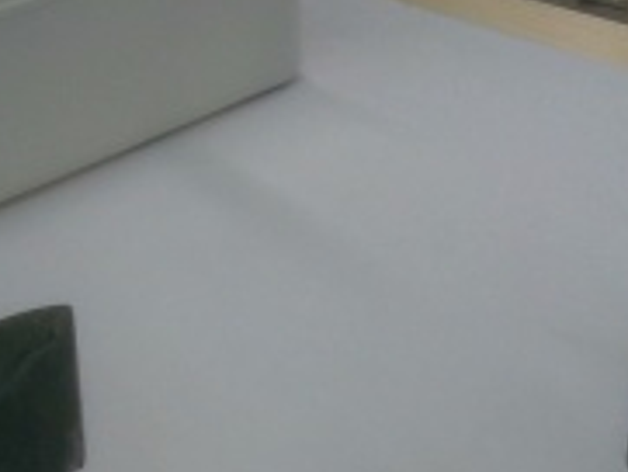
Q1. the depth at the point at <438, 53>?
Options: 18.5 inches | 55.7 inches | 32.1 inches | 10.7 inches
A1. 18.5 inches

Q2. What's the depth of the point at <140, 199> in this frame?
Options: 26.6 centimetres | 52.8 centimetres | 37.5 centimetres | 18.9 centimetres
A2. 37.5 centimetres

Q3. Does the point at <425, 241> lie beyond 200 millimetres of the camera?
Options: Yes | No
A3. Yes

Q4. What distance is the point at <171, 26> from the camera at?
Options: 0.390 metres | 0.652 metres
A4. 0.390 metres

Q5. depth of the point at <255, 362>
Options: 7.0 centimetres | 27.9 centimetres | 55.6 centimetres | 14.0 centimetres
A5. 27.9 centimetres

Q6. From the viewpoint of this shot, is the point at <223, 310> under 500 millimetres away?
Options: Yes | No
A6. Yes

